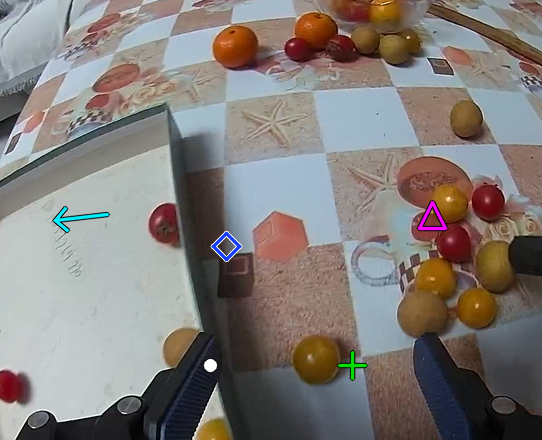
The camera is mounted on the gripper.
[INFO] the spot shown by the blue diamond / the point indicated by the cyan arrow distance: 140 mm
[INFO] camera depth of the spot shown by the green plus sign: 155 mm
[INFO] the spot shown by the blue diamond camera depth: 194 mm
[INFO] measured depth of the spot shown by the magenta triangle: 188 mm
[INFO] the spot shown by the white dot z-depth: 98 mm
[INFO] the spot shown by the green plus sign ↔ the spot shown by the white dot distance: 87 mm
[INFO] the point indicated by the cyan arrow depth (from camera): 216 mm
